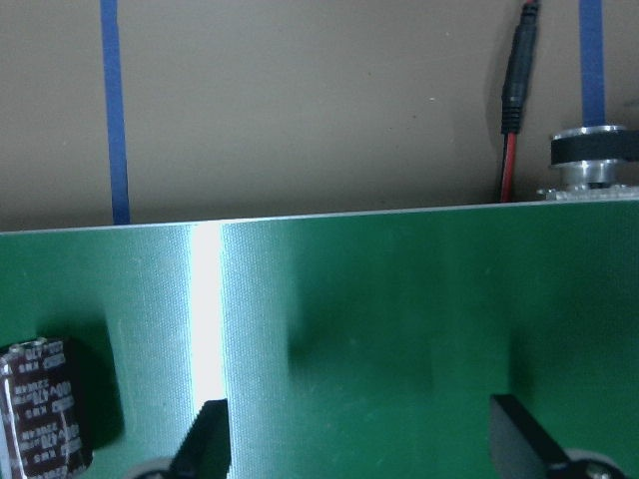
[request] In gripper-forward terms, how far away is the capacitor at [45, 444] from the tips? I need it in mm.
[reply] 15 mm
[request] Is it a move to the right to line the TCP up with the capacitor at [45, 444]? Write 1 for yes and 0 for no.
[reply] 0
